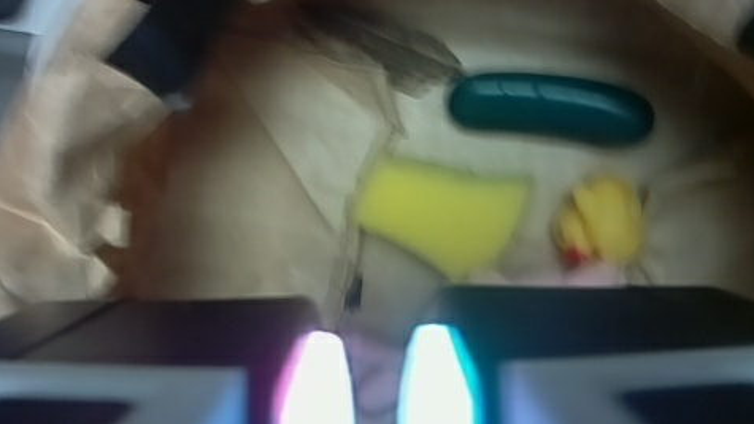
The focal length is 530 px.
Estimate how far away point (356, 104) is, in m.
0.214
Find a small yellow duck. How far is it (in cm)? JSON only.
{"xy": [600, 223], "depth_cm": 18.2}
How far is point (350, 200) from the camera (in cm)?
21.6
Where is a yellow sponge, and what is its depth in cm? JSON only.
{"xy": [442, 213], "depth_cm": 21.0}
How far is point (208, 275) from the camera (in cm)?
22.8
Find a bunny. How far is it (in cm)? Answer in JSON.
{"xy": [375, 369], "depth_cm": 21.4}
